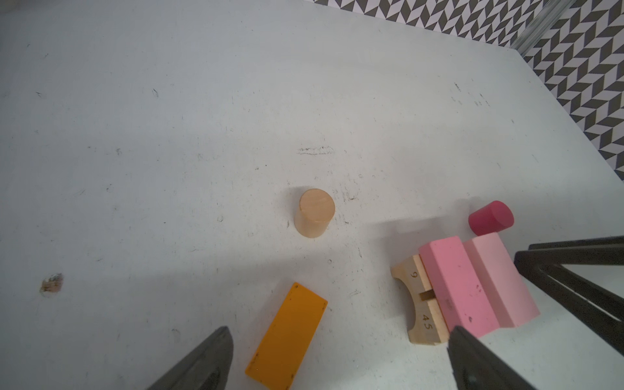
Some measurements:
To be level with the tan cylinder, the gripper must still advance 9 cm.
From where the picture was taken, the orange bar is about 14 cm away.
Seen from the wrist camera, the orange bar is offset from the fingertips by 3 cm left.
To line the gripper up with the tan arch, it needs to move 6 cm right.
